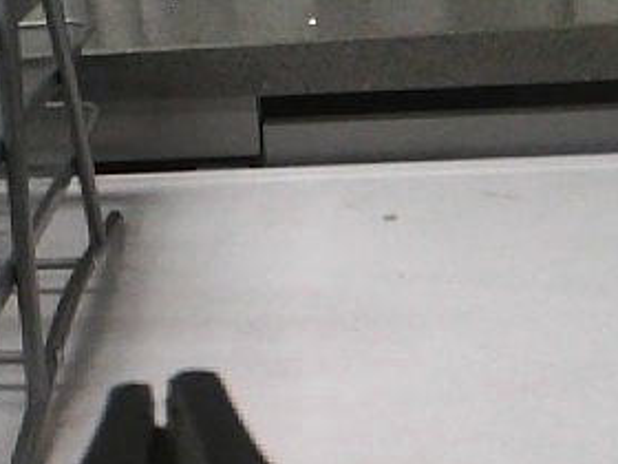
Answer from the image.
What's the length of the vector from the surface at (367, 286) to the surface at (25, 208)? 21.3 cm
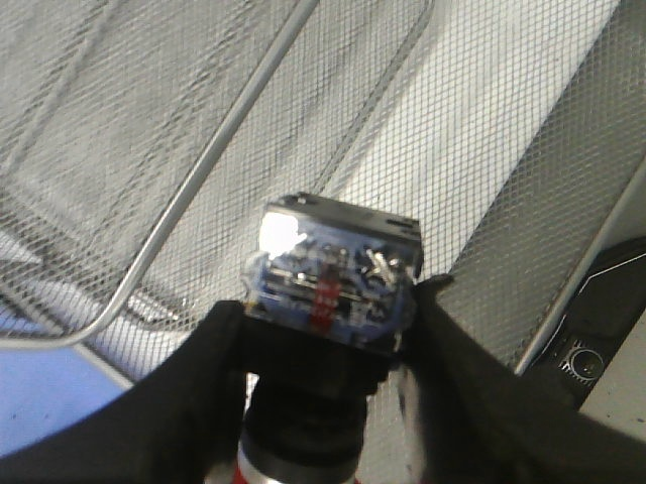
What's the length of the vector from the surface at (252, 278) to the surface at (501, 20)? 29.6 cm
